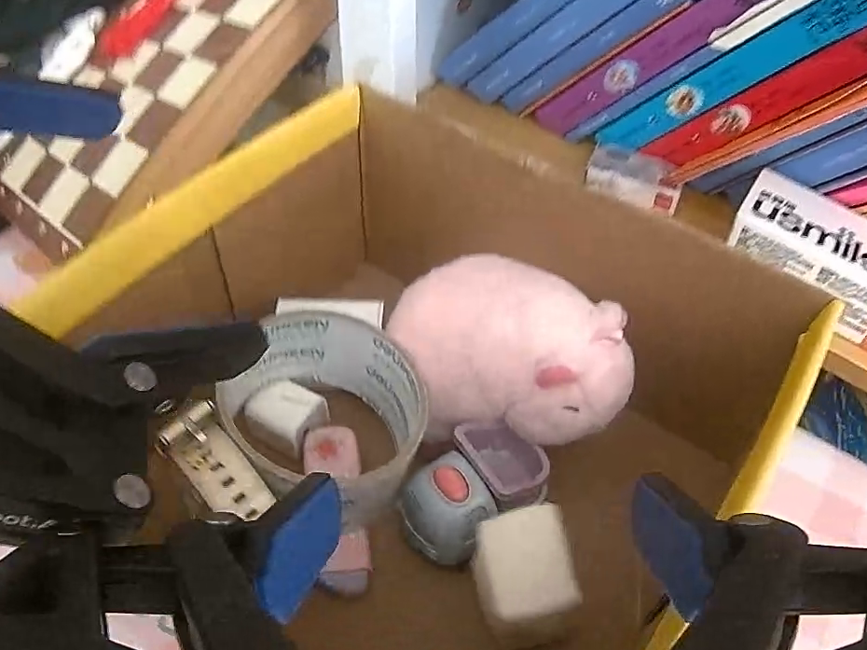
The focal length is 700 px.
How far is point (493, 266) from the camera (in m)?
0.291
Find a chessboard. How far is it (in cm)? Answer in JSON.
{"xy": [259, 0], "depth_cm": 36.7}
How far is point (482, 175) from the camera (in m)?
0.299
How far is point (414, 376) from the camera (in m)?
0.276
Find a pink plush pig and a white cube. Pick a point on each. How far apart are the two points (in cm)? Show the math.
Pink plush pig: at (497, 337), depth ≈ 26.4 cm
White cube: at (523, 560), depth ≈ 22.6 cm
Gap in the image plane ≈ 7.6 cm
Depth gap = 26.4 - 22.6 = 3.8 cm
Total distance = √(gap in the image plane² + depth gap²) = √(7.6² + 3.8²) = 8.5 cm
